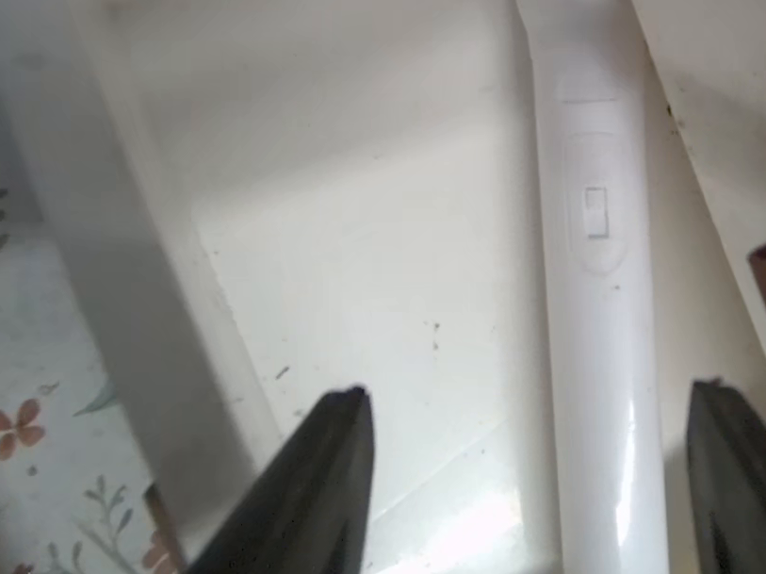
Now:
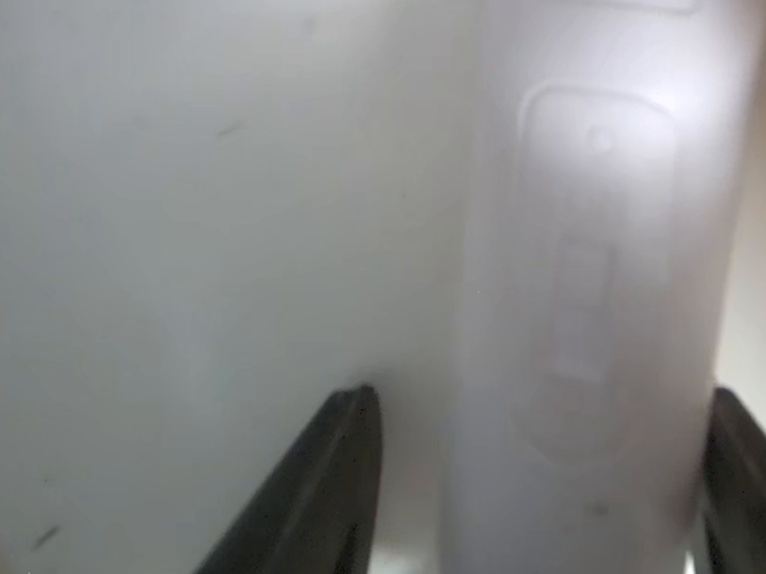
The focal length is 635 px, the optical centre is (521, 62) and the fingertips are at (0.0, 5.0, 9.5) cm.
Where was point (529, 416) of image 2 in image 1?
[583, 260]
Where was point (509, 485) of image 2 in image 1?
[579, 289]
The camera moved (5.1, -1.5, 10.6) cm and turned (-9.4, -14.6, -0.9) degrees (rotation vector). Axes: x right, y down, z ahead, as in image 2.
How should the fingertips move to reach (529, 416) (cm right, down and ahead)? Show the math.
Match in image 1: (583, 260)
Lens distortion: small
Without the rotation = (583, 260) rotated by (9.4, 14.6, 0.9) degrees = (746, 160)
Disparity in y = 160 − 416 = -256 px
Pixels from centre = 160 − 62 = 98 px
Depth = (focal length × move down − pixels from centre × move ahead) / disparity = (635 × (-1.5) − 98 × 10.6) / (-256) = (-952.5 − 1038.8) / (-256) = -1991.3 / (-256) = 7.8 cm
Right of the camera ≈ 0.1 cm
Down from the camera ≈ 4.0 cm
Offset = (right, down, depth) − fingertips = (0.1, 4.0, 7.8) − (0.0, 5.0, 9.5) = (0.1, -1.0, -1.7) cm
Between the fingers? maybe
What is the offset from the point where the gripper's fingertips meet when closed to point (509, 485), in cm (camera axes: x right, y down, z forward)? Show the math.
Match in image 1: (579, 289)
Lens distortion: small
Without the rotation = (579, 289) rotated by (9.4, 14.6, 0.9) degrees = (741, 188)
Disparity in y = 188 − 485 = -297 px
Pixels from centre = 188 − 62 = 126 px
Depth = (focal length × move down − pixels from centre × move ahead) / disparity = (635 × (-1.5) − 126 × 10.6) / (-297) = (-952.5 − 1335.6) / (-297) = -2288.1 / (-297) = 7.7 cm
Right of the camera ≈ -0.2 cm
Down from the camera ≈ 4.8 cm
Offset = (right, down, depth) − fingertips = (-0.2, 4.8, 7.7) − (0.0, 5.0, 9.5) = (-0.2, -0.2, -1.8) cm
Between the fingers? maybe
